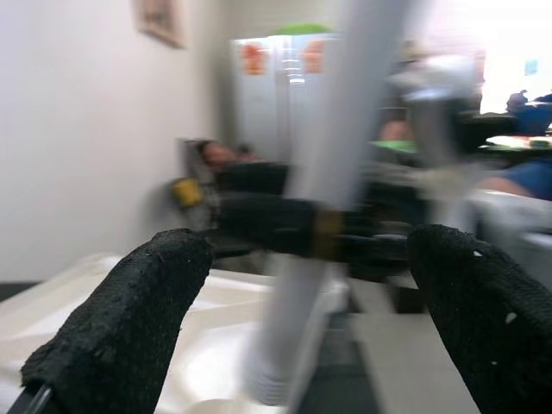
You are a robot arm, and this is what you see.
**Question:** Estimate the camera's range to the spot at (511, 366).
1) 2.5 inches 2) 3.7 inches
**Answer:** 1

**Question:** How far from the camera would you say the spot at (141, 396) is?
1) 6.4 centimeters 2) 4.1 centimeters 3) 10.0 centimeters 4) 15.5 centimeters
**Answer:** 1

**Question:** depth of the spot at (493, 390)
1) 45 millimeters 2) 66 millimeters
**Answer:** 2

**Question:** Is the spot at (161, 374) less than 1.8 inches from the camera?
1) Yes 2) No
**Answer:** 2

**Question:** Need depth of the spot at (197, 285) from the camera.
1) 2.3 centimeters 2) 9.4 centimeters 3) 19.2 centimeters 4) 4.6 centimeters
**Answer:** 2

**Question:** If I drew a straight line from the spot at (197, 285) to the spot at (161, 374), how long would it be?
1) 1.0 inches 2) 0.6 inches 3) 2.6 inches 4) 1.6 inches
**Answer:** 1

